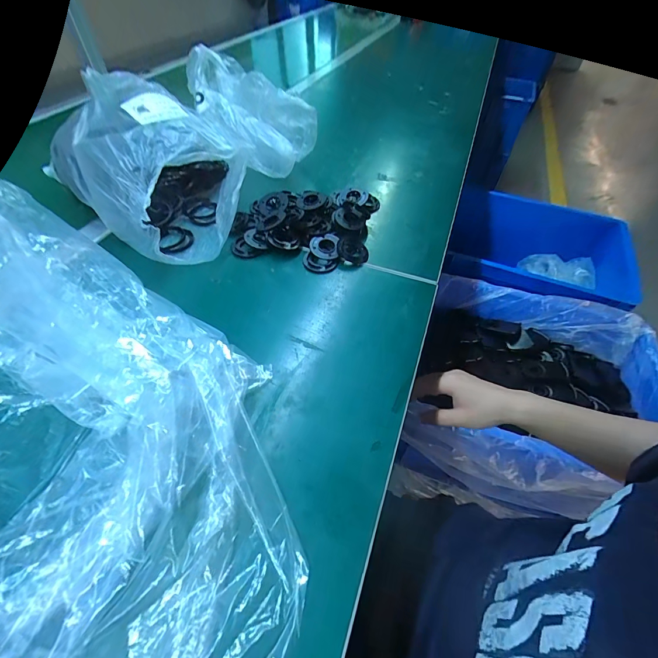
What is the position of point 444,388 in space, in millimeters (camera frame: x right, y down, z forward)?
(154, 80, 448)

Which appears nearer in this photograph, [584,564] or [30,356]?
[584,564]

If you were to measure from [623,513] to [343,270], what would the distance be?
1.129 ft

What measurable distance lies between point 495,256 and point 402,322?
97.5cm

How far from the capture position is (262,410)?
0.307 m

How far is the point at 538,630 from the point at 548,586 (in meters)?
0.030

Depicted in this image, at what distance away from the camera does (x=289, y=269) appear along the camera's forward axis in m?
0.424

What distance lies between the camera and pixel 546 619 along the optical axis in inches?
9.16

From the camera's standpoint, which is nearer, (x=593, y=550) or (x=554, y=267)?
(x=593, y=550)

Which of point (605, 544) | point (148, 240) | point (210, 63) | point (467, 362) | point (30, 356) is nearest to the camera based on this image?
point (605, 544)

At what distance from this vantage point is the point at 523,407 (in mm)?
411

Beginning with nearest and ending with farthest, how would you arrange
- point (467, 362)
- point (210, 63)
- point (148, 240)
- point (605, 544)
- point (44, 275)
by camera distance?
point (605, 544) → point (44, 275) → point (148, 240) → point (210, 63) → point (467, 362)

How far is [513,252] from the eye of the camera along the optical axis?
3.887 feet

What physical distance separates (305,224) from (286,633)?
40.7 centimetres

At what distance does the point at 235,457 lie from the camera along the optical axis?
0.867ft

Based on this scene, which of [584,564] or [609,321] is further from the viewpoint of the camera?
[609,321]

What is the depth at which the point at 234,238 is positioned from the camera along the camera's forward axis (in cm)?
45.2

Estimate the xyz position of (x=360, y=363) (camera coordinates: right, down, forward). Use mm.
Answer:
(32, 35, 344)

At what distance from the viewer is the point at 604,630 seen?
19.2 cm

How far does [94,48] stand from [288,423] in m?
0.970

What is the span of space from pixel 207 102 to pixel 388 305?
0.454 m

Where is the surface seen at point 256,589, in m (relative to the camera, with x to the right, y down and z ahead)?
(-0.047, 0.171, 0.220)

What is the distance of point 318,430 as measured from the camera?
0.979 ft
